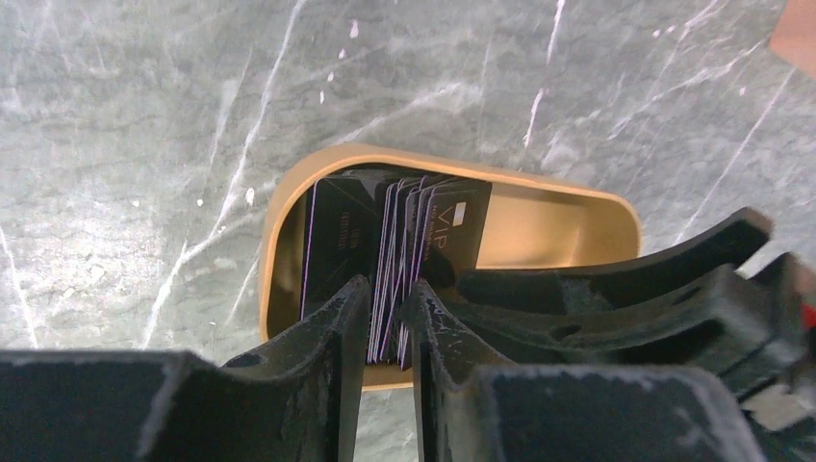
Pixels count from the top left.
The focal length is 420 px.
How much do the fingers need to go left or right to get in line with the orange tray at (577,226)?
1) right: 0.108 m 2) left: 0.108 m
1)
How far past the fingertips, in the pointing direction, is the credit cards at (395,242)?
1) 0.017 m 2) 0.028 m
2)
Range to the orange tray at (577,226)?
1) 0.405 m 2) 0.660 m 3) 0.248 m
3)
